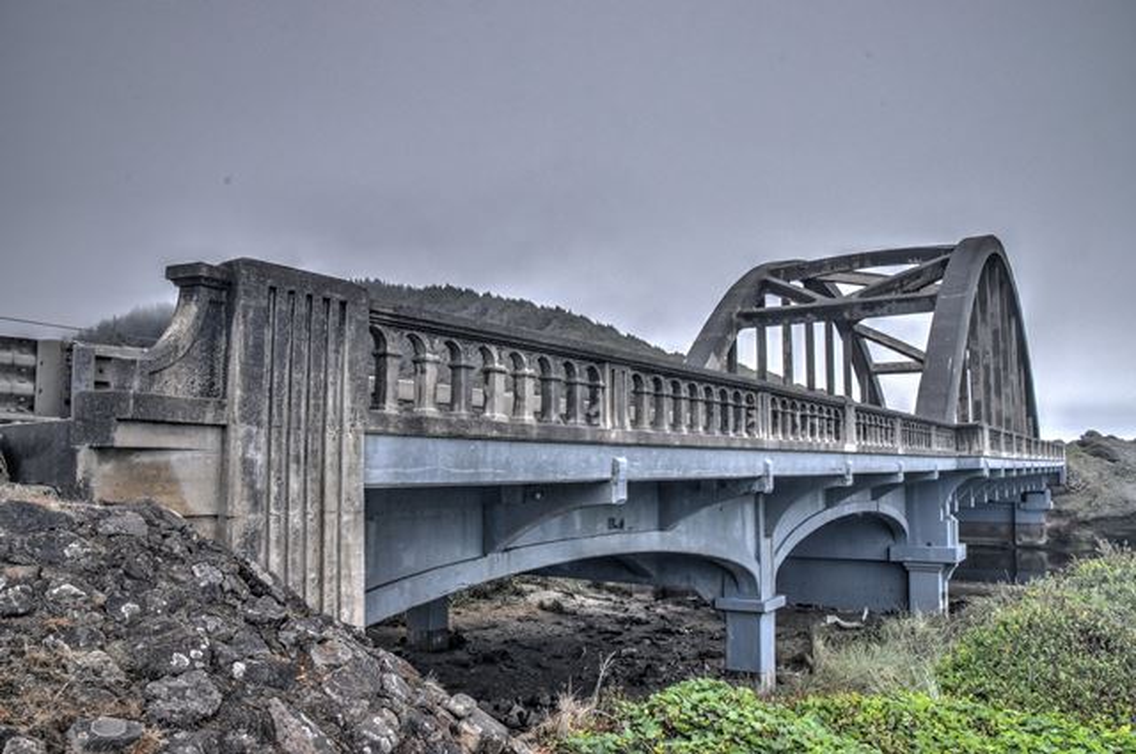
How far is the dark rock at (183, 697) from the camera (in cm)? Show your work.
Edge pixels: (145, 697), (223, 697)
Real size ≈ 30.7 cm
Apparent size = 223 − 145 = 78 px
Focal length ≈ 900 px
Distance = focal length × real size ÷ apparent size = 900 × 30.7 ÷ 78 = 354.2 cm
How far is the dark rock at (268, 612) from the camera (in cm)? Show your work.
Edge pixels: (243, 612), (287, 613)
Real size ≈ 21.6 cm
Apparent size = √((287 − 243)² + (613 − 612)²) = 44 px
Distance = focal length × real size ÷ apparent size = 900 × 21.6 ÷ 44 = 441.8 cm
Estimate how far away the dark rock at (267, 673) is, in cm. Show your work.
Edge pixels: (231, 665), (295, 677)
Real size ≈ 28.4 cm
Apparent size = √((295 − 231)² + (677 − 665)²) = 65 px
Distance = focal length × real size ÷ apparent size = 900 × 28.4 ÷ 65 = 393.2 cm
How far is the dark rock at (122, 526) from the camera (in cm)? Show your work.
Edge pixels: (97, 523), (148, 526)
Real size ≈ 24.2 cm
Apparent size = √((148 − 97)² + (526 − 523)²) = 51 px
Distance = focal length × real size ÷ apparent size = 900 × 24.2 ÷ 51 = 427.1 cm
